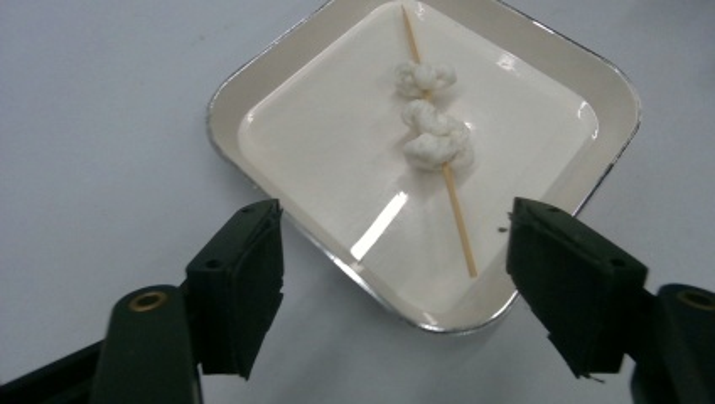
how far away is pixel [577, 236] from the camera in this shot
Answer in inches.
It's about 3.0 inches away.

For this image, is the camera closer to pixel [243, 83] or not, when compared with pixel [645, 377]? (yes/no)
no

Find the depth of pixel [543, 19]. Answer in inches.
8.0 inches from the camera.

From pixel [184, 123], how far is pixel [645, 377]? Answer in inches.
Straight line: 7.5 inches.

